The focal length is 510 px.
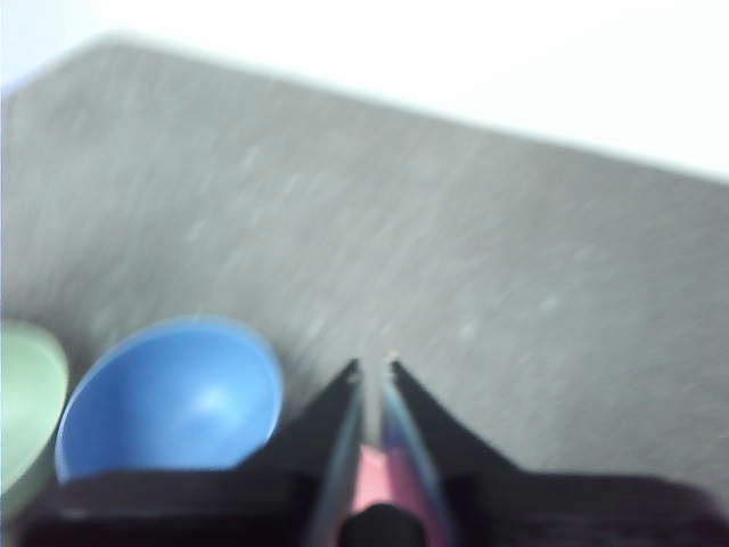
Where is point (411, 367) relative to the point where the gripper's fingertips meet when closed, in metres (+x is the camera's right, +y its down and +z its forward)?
(0.034, 0.059, 0.323)

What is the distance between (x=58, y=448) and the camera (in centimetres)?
33.6

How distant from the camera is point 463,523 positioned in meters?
0.061

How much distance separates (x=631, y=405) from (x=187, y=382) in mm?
368

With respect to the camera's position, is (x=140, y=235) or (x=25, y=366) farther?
(x=140, y=235)

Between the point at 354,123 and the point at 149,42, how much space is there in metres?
0.435

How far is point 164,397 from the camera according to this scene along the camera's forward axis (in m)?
0.419

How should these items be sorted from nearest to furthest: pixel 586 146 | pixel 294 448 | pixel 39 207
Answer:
pixel 294 448 → pixel 39 207 → pixel 586 146

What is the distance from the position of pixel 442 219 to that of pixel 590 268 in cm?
16.5

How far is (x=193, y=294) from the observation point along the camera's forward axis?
0.515 meters

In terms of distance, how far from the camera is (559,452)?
15.87 inches

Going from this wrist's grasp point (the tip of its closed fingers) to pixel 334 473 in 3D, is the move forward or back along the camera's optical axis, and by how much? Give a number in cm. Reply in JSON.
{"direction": "back", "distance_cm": 5.2}

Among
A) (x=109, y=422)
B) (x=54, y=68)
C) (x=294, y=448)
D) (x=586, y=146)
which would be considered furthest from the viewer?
(x=54, y=68)

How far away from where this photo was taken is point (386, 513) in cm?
9.6

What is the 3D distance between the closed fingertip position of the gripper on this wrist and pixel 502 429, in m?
0.318

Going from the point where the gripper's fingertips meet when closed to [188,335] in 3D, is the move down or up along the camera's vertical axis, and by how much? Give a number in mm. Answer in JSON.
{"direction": "down", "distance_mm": 25}

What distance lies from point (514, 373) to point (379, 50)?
19.59 inches

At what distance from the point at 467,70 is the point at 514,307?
355 mm

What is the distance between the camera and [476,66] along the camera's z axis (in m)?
0.677

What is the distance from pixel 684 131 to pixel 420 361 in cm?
44.2

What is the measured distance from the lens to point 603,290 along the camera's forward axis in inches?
20.17

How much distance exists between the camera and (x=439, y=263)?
54.1 centimetres

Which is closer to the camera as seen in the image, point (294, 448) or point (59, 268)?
point (294, 448)

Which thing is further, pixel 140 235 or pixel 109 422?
pixel 140 235

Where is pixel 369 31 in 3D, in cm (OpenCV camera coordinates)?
(-0.6, -33.2, 71.0)

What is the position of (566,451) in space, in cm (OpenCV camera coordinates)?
(15.1, 14.1, 40.4)

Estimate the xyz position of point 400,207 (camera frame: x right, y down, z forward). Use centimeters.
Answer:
(3.1, -7.5, 60.2)
